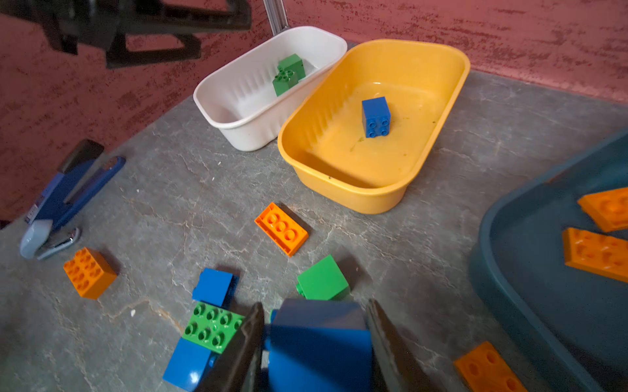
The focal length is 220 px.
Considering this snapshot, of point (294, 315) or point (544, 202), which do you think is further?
point (544, 202)

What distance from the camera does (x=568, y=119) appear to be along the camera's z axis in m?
0.27

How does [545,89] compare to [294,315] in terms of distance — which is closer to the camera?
[294,315]

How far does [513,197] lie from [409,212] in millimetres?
94

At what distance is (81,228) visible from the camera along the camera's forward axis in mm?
348

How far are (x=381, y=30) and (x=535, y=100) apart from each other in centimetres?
28.9

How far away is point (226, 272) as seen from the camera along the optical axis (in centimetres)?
24.1

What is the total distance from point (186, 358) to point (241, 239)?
0.387 feet

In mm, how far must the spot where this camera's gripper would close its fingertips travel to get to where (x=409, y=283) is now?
158

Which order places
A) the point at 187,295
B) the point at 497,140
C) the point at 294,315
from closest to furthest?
the point at 294,315 < the point at 187,295 < the point at 497,140

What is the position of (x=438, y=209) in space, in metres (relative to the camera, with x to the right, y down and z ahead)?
(0.143, 0.020, 0.245)

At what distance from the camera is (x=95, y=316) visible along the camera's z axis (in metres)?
0.26

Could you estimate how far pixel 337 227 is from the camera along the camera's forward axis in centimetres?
25.9

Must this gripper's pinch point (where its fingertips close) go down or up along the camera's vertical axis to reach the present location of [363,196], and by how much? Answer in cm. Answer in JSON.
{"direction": "up", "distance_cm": 4.5}

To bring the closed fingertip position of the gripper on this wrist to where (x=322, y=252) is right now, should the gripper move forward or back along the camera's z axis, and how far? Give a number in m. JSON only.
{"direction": "forward", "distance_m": 0.153}

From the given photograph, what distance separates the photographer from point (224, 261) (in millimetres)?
266

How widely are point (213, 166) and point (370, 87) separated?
287 millimetres

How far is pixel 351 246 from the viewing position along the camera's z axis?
0.24m

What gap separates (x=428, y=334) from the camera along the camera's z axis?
0.19m

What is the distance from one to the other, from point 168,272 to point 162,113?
1.335 ft

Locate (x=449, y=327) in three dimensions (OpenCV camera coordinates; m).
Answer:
(0.120, 0.111, 0.190)

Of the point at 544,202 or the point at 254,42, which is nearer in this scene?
the point at 544,202

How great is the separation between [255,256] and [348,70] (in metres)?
0.29

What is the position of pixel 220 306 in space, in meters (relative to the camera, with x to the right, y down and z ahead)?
(-0.091, 0.111, 0.224)

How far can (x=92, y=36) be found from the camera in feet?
0.38

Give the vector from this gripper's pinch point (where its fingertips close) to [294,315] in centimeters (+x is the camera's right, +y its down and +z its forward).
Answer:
(-0.5, -0.4, -0.7)

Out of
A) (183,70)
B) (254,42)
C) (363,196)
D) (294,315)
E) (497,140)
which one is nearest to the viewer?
(294,315)
